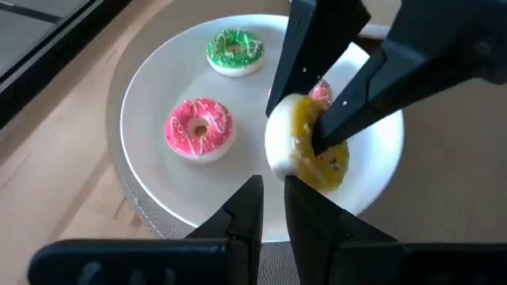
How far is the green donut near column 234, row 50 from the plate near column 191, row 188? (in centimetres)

12.3

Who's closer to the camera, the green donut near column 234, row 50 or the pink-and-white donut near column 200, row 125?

pink-and-white donut

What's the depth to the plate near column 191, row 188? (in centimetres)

17.1

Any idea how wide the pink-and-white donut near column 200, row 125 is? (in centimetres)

4.9

